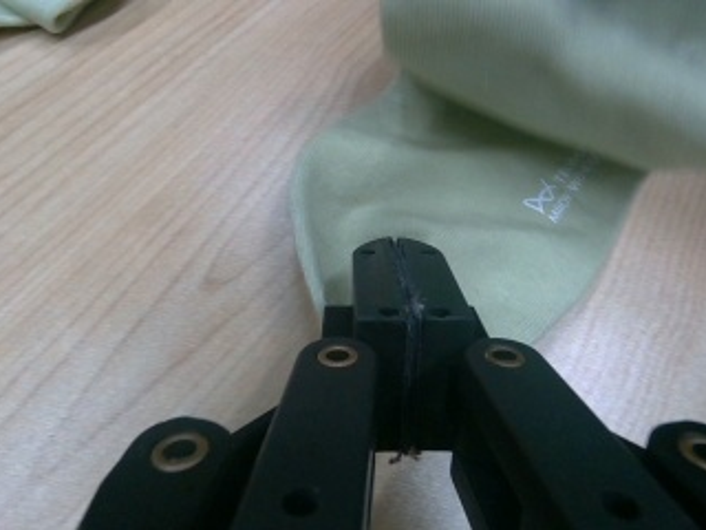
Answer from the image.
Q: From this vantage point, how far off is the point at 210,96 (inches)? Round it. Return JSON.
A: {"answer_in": 6}
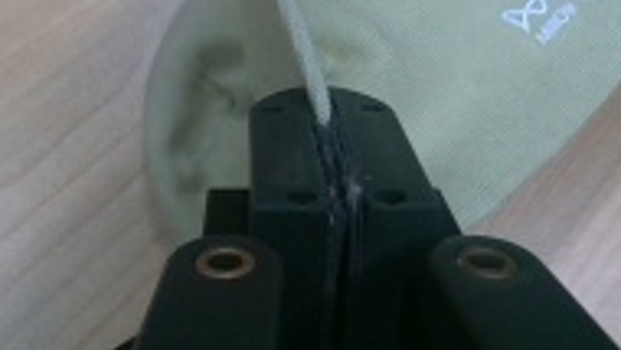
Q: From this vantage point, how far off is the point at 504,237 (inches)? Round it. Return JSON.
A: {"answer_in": 7}
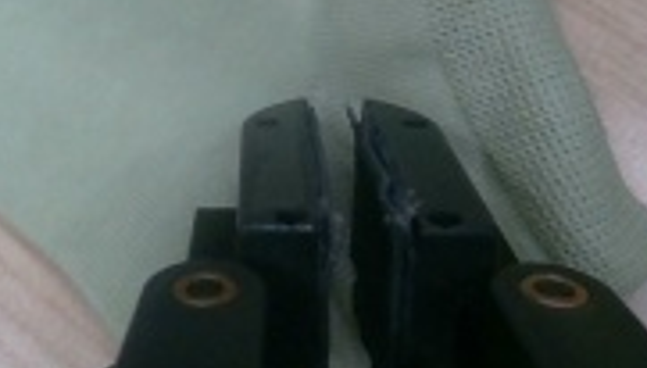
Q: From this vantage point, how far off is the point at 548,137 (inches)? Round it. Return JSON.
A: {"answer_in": 4}
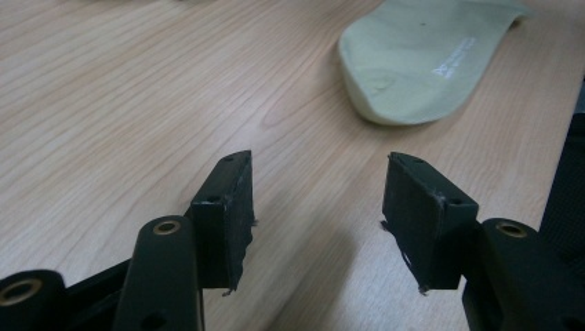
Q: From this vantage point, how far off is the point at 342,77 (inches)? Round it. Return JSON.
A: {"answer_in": 6}
